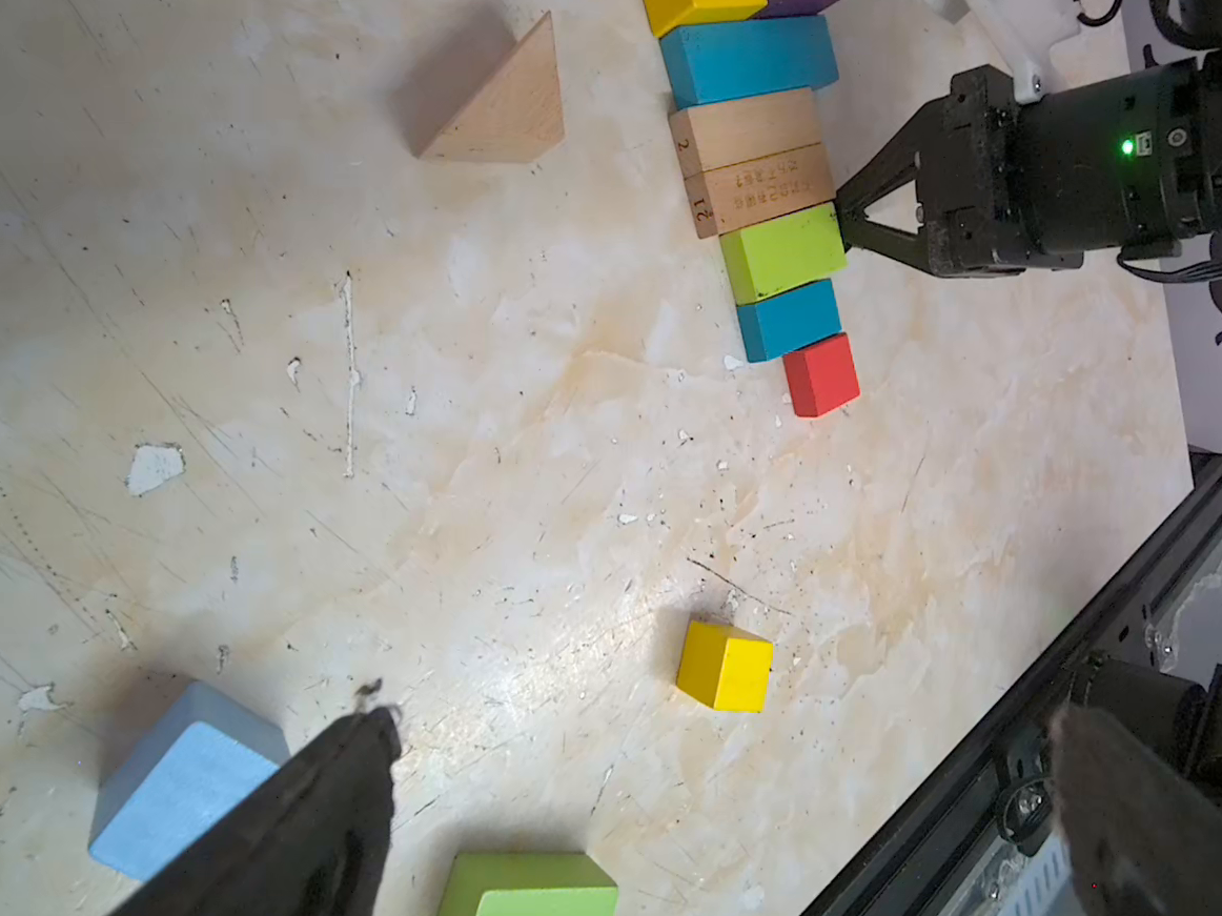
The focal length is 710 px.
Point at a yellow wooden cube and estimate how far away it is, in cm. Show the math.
Location: (728, 660)
Endpoints: (681, 660), (768, 676)
Apparent span = sqrt((768 - 681)^2 + (676 - 660)^2) = 88 px
Physical span ≈ 3.4 cm
Distance = focal length * physical span / apparent span = 710 * 3.4 / 88 = 27.4 cm
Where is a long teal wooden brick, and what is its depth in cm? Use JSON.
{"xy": [762, 56], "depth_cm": 30.5}
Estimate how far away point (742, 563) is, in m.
0.307
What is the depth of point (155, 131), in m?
0.189
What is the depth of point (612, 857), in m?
0.262
